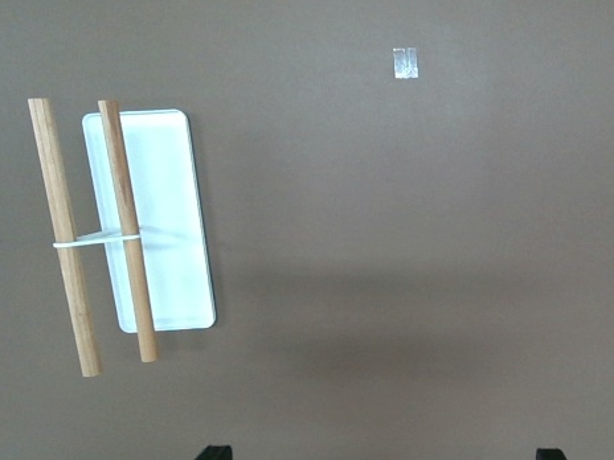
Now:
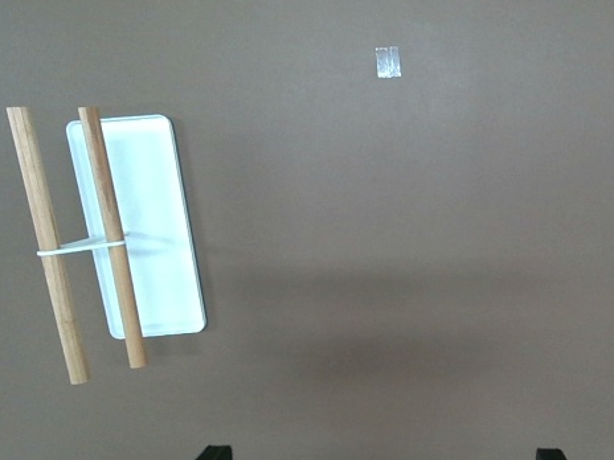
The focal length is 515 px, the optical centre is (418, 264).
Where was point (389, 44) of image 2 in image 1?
[407, 45]
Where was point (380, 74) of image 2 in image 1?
[397, 75]
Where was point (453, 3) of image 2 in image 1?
[471, 6]
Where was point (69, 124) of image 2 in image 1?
[85, 117]
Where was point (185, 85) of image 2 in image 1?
[203, 80]
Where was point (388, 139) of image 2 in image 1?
[403, 139]
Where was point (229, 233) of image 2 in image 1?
[242, 229]
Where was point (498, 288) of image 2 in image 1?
[508, 291]
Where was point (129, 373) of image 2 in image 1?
[139, 367]
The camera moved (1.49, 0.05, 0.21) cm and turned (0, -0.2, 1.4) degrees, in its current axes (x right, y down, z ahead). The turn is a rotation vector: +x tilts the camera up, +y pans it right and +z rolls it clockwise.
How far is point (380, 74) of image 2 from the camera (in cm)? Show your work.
In image 1: (397, 75)
Lens distortion: small
With the camera's turn undone = (397, 75) rotated by (0, 0.2, -1.4) degrees = (394, 76)
Disparity in x = 394 - 380 = 14 px
Pixels from centre = 394 - 418 = -24 px
Depth = (focal length * move right - pixels from centre * move ahead) / disparity = (515 * 1.49 - (-24) * 0.21) / 14 = (767.35 - (-5.04)) / 14 = 772.39 / 14 = 55.2 cm
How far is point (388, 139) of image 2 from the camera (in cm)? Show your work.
In image 1: (403, 139)
Lens distortion: small
With the camera's turn undone = (403, 139) rotated by (0, 0.2, -1.4) degrees = (402, 139)
Disparity in x = 402 - 388 = 14 px
Pixels from centre = 402 - 418 = -16 px
Depth = (focal length * move right - pixels from centre * move ahead) / disparity = (515 * 1.49 - (-16) * 0.21) / 14 = (767.35 - (-3.36)) / 14 = 770.71 / 14 = 55.1 cm
